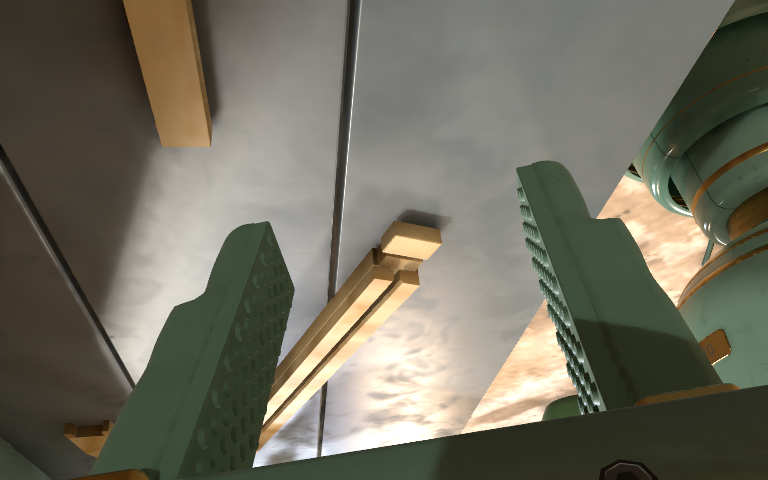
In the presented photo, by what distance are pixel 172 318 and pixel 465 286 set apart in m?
0.293

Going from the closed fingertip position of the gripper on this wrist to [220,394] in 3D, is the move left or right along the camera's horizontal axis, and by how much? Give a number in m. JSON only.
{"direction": "left", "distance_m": 0.029}

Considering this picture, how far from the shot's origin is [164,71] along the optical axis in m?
0.230

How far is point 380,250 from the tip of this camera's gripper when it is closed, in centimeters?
19.9

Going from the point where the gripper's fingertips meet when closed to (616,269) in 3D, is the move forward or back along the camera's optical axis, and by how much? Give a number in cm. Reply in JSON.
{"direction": "back", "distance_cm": 5.0}

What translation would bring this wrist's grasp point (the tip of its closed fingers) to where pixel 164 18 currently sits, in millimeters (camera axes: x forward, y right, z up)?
(59, -73, 69)

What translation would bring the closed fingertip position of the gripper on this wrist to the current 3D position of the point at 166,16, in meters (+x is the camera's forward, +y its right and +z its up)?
(0.059, -0.073, 0.069)

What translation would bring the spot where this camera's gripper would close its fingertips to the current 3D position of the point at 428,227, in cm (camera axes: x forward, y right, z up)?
(19.1, 1.9, 0.4)

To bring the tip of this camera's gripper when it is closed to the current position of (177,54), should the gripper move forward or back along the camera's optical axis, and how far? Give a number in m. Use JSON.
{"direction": "forward", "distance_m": 0.072}

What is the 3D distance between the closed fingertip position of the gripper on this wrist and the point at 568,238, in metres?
0.049

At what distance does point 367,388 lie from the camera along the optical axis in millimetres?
531

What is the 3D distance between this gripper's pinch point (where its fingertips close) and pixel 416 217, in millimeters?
184

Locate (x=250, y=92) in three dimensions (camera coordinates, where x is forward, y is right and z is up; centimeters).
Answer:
(25.6, -5.1, 5.7)

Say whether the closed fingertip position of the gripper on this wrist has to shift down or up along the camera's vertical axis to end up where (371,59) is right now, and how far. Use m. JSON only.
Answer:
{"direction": "up", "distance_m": 0.065}

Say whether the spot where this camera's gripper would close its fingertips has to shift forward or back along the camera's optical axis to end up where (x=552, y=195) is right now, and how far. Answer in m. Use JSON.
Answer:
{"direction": "back", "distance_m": 0.025}

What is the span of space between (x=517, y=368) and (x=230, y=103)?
9.072 feet

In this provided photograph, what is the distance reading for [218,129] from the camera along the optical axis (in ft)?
0.889

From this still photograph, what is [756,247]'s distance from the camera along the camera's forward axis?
568 millimetres

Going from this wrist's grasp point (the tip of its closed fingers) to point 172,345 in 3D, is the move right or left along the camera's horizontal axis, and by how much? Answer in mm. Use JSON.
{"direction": "left", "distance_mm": 40}
